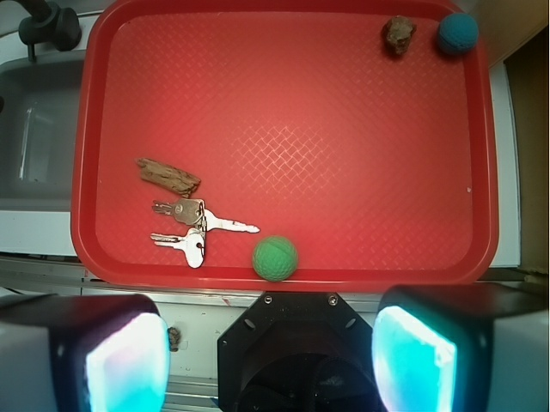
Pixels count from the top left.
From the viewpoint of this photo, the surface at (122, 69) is 28.8 cm away.
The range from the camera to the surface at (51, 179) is 31.5 cm.
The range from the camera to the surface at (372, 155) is 27.2 cm.
